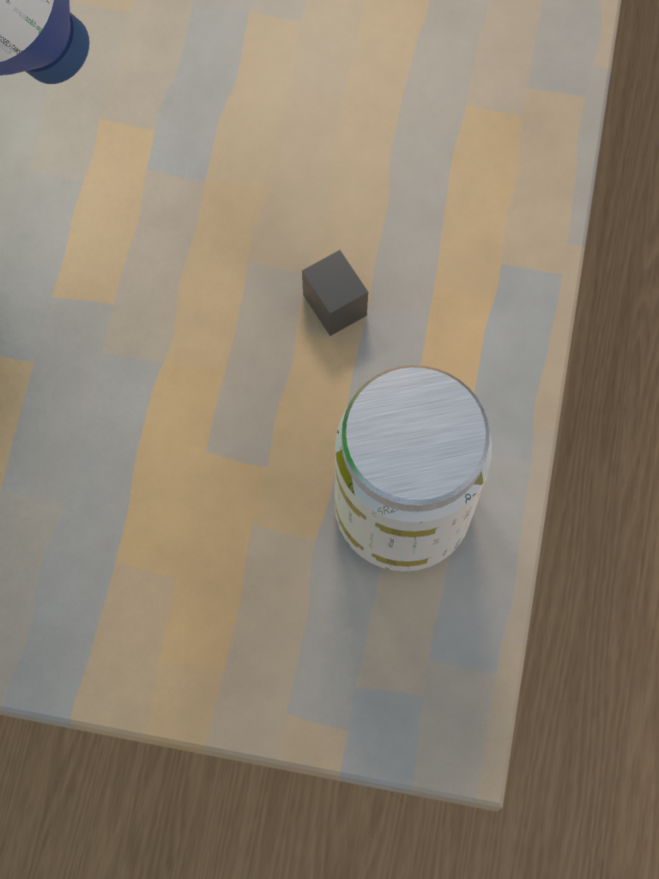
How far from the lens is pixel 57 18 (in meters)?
0.531

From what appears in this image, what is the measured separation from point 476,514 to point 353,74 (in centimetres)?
28.1

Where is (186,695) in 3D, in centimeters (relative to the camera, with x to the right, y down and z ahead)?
(-7.4, 13.2, 73.1)

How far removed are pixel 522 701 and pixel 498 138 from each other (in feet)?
2.234

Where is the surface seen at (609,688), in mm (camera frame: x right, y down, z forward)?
(269, 239, 1361)

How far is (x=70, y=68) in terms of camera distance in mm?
568

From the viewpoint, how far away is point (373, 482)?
2.092 feet

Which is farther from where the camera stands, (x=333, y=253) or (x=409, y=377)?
(x=333, y=253)

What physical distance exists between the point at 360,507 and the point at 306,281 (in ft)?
0.539

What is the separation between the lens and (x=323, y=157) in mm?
831

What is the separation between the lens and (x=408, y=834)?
1.318m

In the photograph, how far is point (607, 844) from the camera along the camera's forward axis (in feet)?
4.314

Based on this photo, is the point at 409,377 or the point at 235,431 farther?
the point at 235,431

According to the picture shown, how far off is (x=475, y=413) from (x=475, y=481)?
3.2cm

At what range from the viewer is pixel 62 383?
78.6 cm

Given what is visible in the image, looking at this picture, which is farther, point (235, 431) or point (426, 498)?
point (235, 431)

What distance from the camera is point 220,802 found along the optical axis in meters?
1.328
